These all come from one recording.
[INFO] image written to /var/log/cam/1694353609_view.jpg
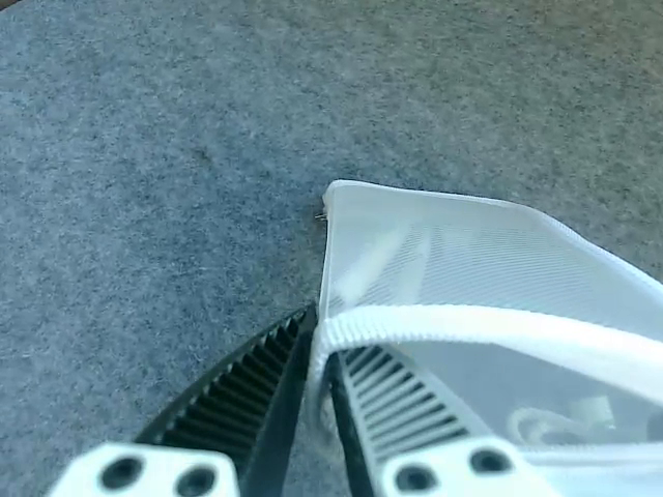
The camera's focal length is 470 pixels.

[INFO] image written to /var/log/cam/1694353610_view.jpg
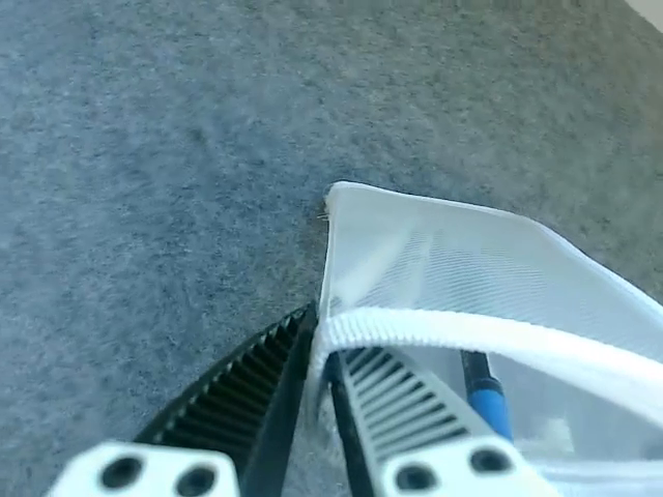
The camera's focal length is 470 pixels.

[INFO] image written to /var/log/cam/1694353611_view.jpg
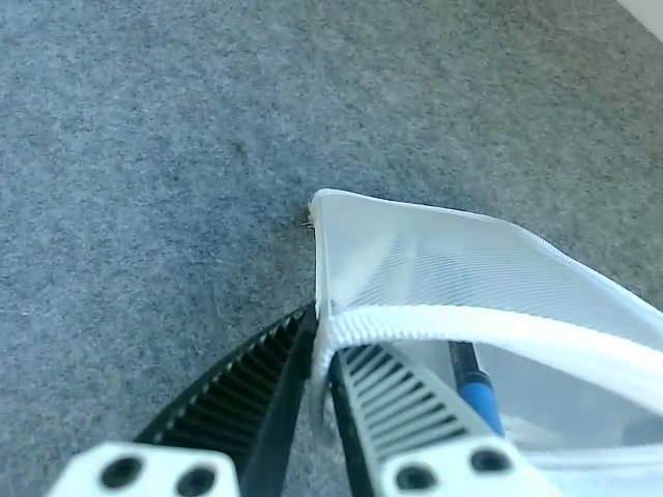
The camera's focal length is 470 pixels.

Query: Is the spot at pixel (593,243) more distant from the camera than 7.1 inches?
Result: Yes.
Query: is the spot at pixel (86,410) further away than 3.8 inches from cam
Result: Yes.
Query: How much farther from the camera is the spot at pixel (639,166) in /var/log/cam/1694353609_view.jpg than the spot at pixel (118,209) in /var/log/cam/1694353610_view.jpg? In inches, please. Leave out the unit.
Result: 1.7
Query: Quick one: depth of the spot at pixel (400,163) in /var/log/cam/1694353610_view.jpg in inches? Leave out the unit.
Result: 12.3
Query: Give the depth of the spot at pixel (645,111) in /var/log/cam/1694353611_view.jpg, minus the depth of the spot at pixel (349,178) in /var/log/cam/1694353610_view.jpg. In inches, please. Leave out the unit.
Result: 2.8
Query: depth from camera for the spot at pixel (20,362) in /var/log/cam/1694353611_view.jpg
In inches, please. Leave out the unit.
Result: 9.3
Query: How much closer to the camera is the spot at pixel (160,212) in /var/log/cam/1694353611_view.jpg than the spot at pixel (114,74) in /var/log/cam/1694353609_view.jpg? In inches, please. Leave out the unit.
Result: 1.9
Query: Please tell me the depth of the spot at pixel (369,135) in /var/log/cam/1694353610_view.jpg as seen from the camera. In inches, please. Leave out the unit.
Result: 12.5
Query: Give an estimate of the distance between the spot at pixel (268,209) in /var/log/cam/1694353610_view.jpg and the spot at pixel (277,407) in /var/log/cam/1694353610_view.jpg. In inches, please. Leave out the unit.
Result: 7.9
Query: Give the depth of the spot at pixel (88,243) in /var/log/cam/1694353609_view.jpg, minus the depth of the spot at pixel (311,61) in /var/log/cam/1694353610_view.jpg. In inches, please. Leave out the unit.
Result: -2.2
